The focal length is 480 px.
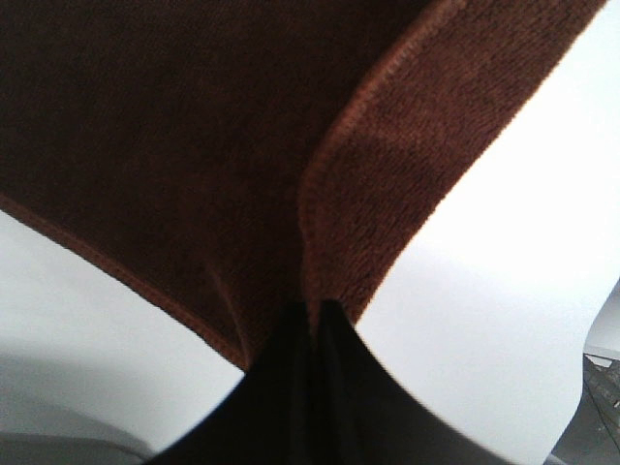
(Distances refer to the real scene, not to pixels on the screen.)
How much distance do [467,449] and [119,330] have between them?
0.171 metres

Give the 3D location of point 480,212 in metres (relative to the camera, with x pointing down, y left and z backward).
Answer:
(0.001, -0.075, -0.210)

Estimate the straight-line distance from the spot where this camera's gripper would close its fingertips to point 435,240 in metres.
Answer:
0.108

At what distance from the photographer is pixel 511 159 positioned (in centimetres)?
20.3

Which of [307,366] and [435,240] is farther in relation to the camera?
[435,240]

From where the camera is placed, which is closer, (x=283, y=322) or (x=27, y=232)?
(x=283, y=322)

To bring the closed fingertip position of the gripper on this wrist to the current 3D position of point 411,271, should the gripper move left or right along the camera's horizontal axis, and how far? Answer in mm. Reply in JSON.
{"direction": "right", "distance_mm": 46}

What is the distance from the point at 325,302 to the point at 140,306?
0.111 m

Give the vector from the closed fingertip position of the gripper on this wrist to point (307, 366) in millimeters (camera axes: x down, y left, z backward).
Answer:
(-2, 0, 31)

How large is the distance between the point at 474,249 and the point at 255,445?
17.4 centimetres

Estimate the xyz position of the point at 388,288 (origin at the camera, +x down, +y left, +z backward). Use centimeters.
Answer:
(3.5, -3.7, -21.6)

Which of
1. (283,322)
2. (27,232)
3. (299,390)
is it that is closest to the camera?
(299,390)

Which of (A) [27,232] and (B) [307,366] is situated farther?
(A) [27,232]

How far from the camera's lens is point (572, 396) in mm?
264

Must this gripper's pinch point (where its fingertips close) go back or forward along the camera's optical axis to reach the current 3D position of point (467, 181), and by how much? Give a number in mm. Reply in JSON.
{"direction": "forward", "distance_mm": 82}

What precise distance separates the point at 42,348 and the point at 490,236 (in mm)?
196

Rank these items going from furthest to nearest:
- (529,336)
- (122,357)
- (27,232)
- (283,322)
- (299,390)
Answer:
(529,336)
(122,357)
(27,232)
(283,322)
(299,390)

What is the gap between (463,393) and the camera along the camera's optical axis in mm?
249

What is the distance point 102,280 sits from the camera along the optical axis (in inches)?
7.50

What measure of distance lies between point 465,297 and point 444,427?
0.168m

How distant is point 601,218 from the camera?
22.2cm

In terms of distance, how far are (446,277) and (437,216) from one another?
3.2 cm

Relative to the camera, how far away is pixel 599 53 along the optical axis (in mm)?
192

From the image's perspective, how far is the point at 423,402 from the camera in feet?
0.809

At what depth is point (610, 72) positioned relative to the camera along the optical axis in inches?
7.70

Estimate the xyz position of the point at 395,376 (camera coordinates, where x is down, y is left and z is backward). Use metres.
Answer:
(0.081, -0.043, -0.237)

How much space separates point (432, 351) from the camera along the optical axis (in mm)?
235
